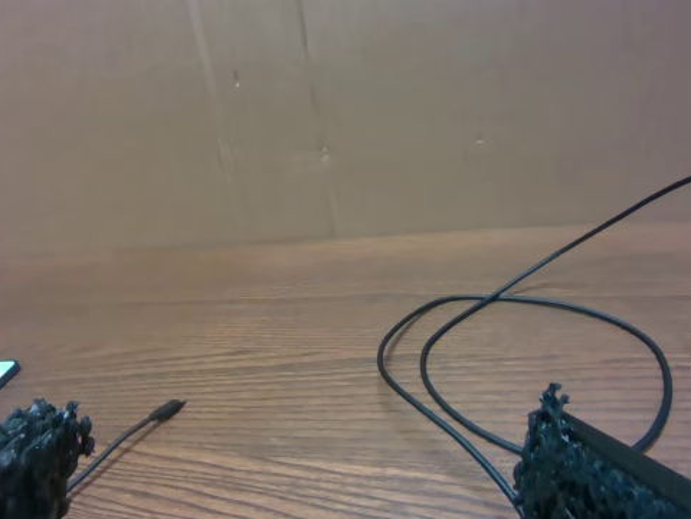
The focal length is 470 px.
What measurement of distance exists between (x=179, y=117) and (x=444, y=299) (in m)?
0.429

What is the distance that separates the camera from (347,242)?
2.076 feet

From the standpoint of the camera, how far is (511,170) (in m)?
0.577

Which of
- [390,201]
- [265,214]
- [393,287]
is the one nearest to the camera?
[393,287]

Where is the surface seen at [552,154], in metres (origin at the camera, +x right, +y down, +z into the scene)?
(0.236, -0.121, 0.560)

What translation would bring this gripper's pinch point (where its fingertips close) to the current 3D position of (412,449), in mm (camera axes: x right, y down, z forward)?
(53, 92, 223)

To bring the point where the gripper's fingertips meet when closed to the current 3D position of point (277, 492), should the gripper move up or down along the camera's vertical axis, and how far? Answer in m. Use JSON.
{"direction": "down", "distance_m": 0.116}

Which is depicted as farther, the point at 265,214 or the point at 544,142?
the point at 265,214

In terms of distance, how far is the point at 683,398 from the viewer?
329 millimetres

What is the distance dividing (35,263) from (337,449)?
0.683 metres

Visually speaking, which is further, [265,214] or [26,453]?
[265,214]

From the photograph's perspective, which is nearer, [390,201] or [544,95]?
[544,95]

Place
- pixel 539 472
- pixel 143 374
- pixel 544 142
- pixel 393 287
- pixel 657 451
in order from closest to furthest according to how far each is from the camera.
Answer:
pixel 539 472 → pixel 657 451 → pixel 143 374 → pixel 393 287 → pixel 544 142

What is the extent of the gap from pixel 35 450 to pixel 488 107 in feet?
1.838

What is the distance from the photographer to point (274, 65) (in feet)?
1.878

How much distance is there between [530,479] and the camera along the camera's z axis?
0.098m

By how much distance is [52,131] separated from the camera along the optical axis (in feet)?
2.204

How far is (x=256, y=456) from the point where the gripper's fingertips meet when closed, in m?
0.259

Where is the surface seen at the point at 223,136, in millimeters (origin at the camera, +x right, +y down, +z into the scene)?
(-167, -168, 624)

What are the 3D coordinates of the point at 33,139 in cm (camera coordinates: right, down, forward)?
(-48.6, -18.8, 68.3)

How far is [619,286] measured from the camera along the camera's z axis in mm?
456

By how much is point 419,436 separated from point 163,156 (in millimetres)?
529

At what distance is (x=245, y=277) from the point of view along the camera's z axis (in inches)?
23.04

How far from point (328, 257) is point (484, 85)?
270 mm

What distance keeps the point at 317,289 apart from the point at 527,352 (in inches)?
9.14

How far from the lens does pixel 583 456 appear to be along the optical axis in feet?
0.263

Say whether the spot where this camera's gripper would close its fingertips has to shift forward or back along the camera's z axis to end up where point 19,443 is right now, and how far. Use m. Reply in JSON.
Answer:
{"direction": "back", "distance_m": 0.023}
